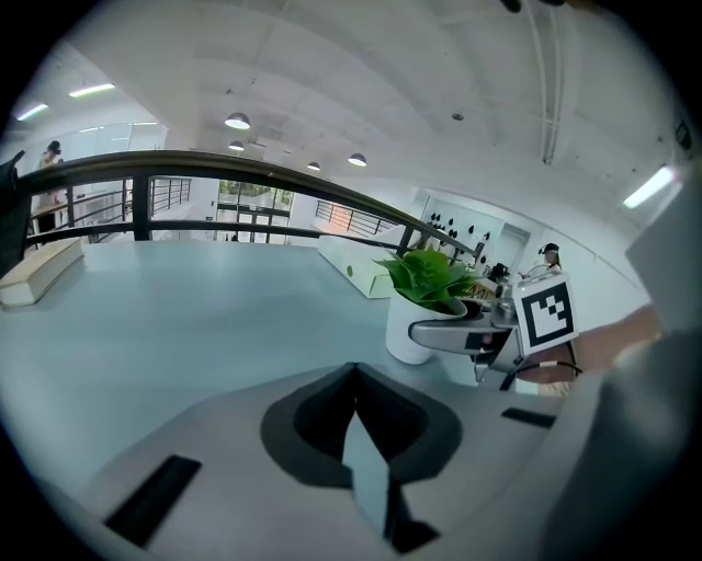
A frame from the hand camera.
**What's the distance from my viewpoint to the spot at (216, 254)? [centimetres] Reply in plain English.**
The spot at (216, 254) appears at a camera distance of 34.7 centimetres.

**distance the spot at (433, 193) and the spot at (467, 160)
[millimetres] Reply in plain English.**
The estimated distance from the spot at (467, 160) to the spot at (433, 193) is 1817 millimetres.

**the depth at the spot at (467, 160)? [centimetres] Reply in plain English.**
The spot at (467, 160) lies at roughly 277.4 centimetres from the camera.

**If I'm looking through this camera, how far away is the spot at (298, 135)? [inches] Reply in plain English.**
In camera coordinates, the spot at (298, 135) has a depth of 172.9 inches.

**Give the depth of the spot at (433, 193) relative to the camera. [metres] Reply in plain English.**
Seen from the camera, the spot at (433, 193) lies at a depth of 4.590 metres.

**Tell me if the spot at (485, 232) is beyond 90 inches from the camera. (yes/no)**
Yes.

